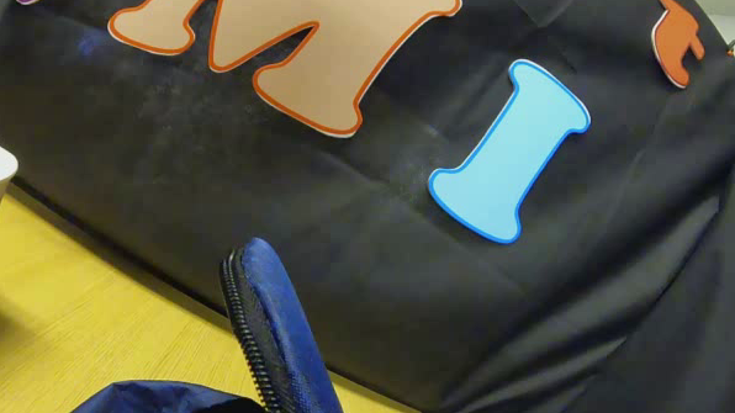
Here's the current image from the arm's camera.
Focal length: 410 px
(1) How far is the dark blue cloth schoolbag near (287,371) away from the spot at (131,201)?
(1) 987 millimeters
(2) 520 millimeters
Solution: 2
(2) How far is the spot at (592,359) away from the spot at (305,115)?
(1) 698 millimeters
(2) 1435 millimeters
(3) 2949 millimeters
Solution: 1
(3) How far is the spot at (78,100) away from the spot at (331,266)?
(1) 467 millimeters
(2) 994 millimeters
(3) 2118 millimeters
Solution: 1
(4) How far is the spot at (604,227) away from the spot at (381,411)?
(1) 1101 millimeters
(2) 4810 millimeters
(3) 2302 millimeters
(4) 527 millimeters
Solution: 4
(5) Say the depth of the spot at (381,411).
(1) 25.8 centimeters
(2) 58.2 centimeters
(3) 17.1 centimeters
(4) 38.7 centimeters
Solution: 2
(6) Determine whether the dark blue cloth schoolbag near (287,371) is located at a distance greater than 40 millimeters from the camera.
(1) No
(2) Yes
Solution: 2
